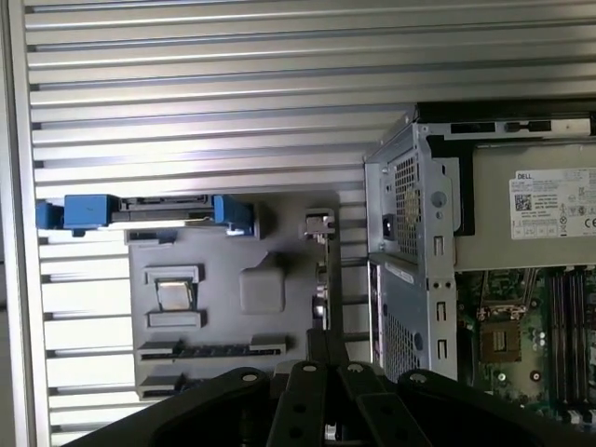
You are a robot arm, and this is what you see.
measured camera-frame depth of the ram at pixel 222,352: 14 in
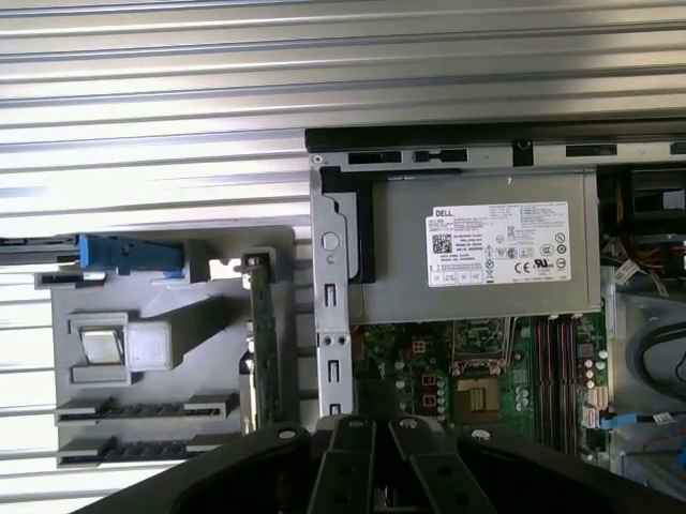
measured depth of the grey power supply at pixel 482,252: 9 in
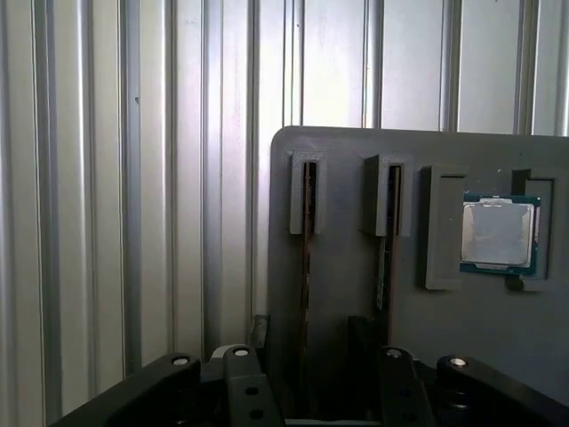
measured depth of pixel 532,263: 6 in
